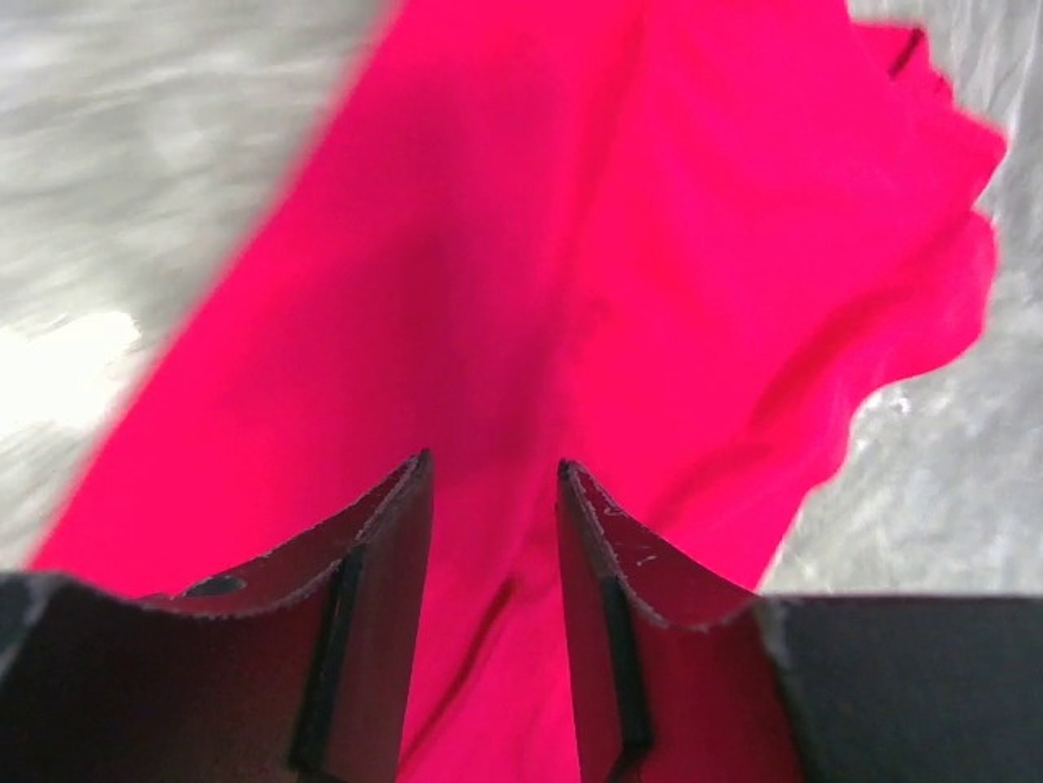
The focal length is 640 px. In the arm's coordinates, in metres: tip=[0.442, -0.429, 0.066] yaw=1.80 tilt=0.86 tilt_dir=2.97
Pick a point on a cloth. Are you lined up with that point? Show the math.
Cloth: at (631, 237)
Spot straight below the gripper: (437, 439)
Error right in the image ≈ 0.064 m
Error up in the image ≈ 0.063 m
Image right, in the arm's axes = (cos(yaw), sin(yaw)) = (cos(1.80), sin(1.80)) = (-0.227, 0.974)
Image up, in the arm's axes = (-sin(yaw), cos(yaw)) = (-0.974, -0.227)
Move = error right × image right + error up × image up = 0.064 × (-0.227, 0.974) + 0.063 × (-0.974, -0.227) = (-0.076, 0.048) m
Goal = tip + move = (0.442, -0.429) + (-0.076, 0.048) = (0.366, -0.381) m
Distance to move = √((-0.076)² + 0.048²) = 0.090 m
Lined up (within 0.02 m)? 0.090 ≥ 0.02, so no
